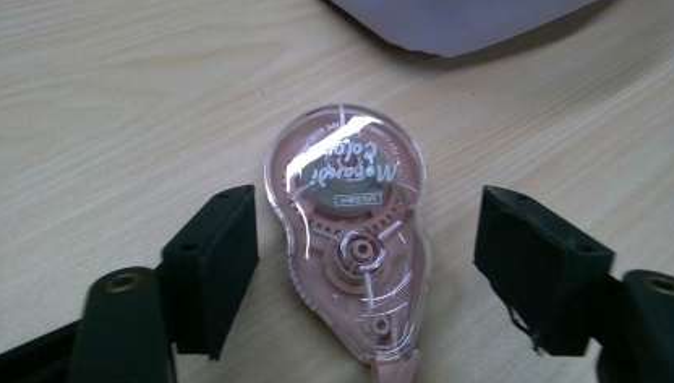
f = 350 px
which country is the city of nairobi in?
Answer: kenya
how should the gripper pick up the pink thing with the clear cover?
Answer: close the jaws gently on both sides of its body so the thin plastic doesn't crack.
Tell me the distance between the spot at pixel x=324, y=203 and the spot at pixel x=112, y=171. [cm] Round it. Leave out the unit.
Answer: 7
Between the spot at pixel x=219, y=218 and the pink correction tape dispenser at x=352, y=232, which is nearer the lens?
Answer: spot at pixel x=219, y=218
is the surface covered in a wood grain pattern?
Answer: yes, it is
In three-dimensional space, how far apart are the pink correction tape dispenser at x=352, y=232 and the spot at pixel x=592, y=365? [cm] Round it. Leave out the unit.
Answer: 8
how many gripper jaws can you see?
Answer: two
